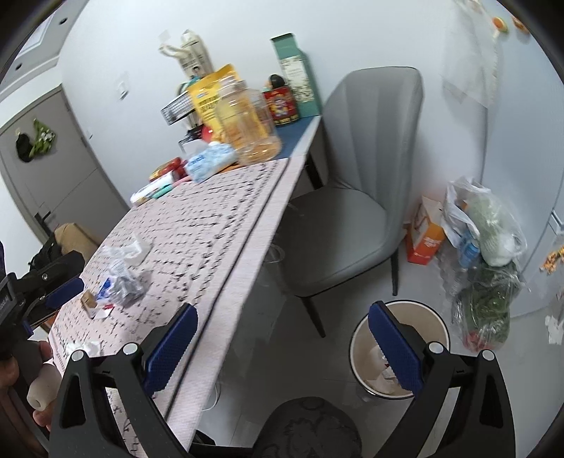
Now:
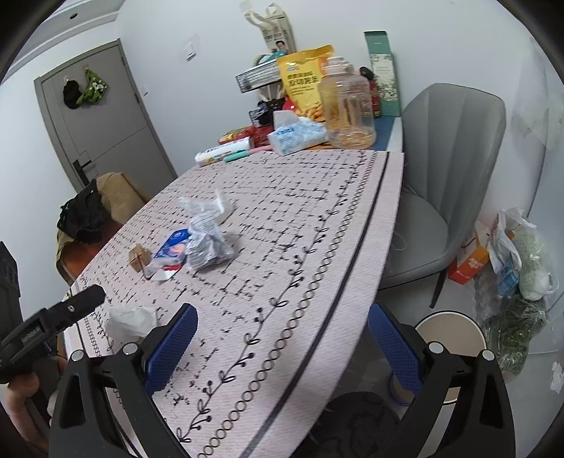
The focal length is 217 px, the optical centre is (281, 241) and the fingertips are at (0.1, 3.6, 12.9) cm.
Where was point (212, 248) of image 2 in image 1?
[124, 287]
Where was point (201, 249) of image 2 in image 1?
[117, 289]
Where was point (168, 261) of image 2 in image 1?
[105, 302]
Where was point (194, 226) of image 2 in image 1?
[111, 271]
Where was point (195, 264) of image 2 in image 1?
[117, 302]
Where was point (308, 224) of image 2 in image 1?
[198, 252]
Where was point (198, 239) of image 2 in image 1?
[113, 281]
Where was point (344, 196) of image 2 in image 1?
[233, 217]
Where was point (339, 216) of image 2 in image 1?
[223, 239]
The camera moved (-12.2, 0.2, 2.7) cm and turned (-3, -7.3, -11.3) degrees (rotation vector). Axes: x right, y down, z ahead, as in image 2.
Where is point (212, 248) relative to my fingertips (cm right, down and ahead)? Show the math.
Same point in image 1: (124, 287)
Lens distortion: too large to triangulate
Estimated depth ~ 25.9 cm
Right of the camera ~ -8.6 cm
Down from the camera ~ 0.8 cm
From the fingertips = (right, down, depth) - fingertips = (-8.6, 0.8, 25.9) - (0.1, 3.6, 12.9) = (-8.7, -2.8, 13.0) cm
Would closing now pinch that exact spot? no
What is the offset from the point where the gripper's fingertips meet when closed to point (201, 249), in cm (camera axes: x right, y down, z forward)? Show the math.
Same point in image 1: (117, 289)
Lens distortion: too large to triangulate
Estimated depth ~ 25.7 cm
Right of the camera ~ -10.1 cm
Down from the camera ~ 1.0 cm
From the fingertips = (right, down, depth) - fingertips = (-10.1, 1.0, 25.7) - (0.1, 3.6, 12.9) = (-10.2, -2.6, 12.8) cm
Would closing now pinch that exact spot? no
